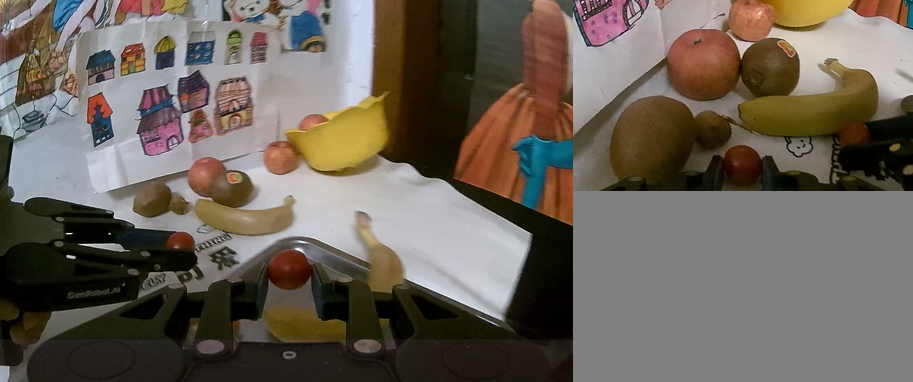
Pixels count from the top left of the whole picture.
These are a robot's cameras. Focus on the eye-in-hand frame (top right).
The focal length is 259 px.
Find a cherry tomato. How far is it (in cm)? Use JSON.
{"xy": [742, 163], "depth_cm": 14.2}
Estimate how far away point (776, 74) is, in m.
0.210
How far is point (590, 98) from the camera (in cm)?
14.7
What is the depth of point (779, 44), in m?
0.217
